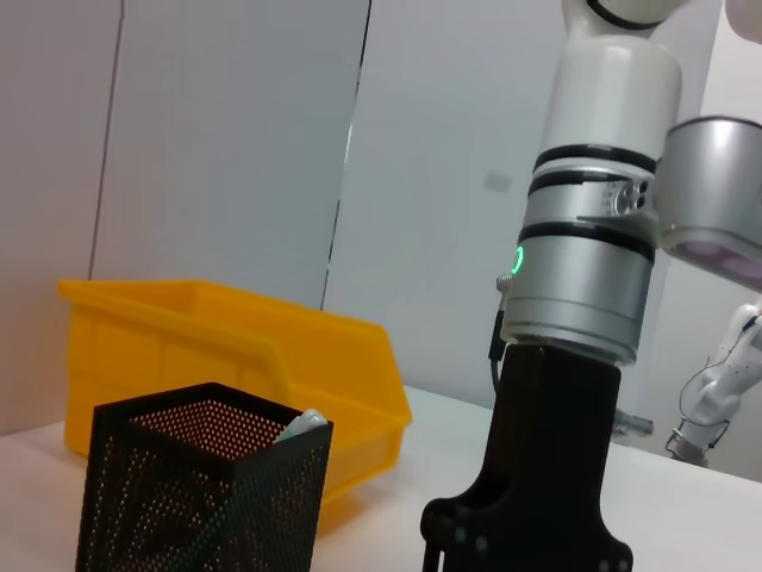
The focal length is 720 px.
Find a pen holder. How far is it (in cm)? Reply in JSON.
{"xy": [203, 489], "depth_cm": 27.1}
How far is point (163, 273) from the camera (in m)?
0.653
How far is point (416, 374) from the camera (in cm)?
91.5
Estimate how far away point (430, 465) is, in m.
0.623
